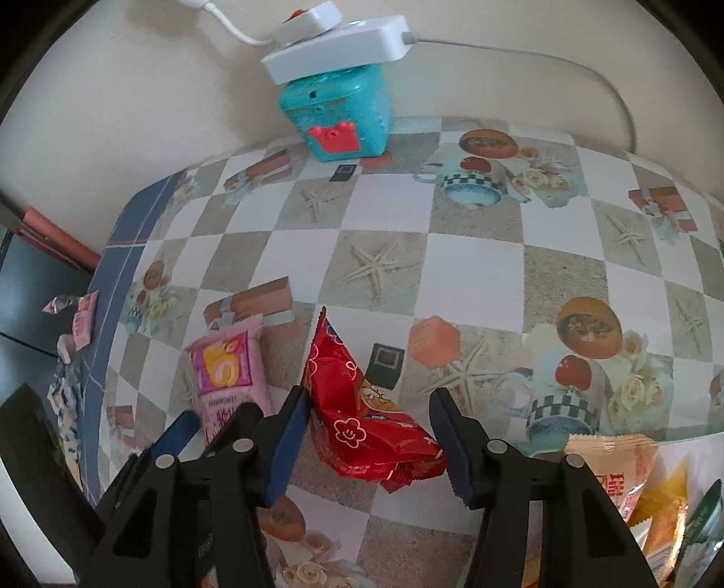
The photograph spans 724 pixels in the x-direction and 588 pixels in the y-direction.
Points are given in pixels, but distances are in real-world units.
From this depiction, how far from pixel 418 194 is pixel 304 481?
0.220 meters

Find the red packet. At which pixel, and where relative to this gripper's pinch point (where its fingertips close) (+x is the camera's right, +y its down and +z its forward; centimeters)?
(362, 420), offset (-0.3, 0.1, -3.2)

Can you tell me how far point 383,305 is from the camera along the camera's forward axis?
0.176m

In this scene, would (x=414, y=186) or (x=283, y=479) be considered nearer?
(x=283, y=479)

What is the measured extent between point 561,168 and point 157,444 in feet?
1.259

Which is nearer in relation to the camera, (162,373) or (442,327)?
(442,327)

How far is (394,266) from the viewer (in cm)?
18.3

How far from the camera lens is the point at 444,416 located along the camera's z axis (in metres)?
0.092

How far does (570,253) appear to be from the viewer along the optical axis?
15.1 cm

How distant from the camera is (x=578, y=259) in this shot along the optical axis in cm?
14.7

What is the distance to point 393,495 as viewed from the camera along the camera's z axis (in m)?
0.138

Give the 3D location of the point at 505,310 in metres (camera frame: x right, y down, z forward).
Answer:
(0.084, -0.005, 0.154)

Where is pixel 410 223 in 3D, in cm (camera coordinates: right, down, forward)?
(3.1, -6.8, 19.0)

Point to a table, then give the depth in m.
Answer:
[475, 253], 0.170 m

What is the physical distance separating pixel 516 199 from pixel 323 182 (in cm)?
16.6

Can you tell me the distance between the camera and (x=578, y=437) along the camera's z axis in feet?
0.298

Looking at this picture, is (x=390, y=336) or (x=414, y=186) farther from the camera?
(x=414, y=186)

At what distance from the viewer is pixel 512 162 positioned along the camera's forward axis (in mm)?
184

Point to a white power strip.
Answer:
(335,43)

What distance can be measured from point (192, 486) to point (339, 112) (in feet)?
0.779
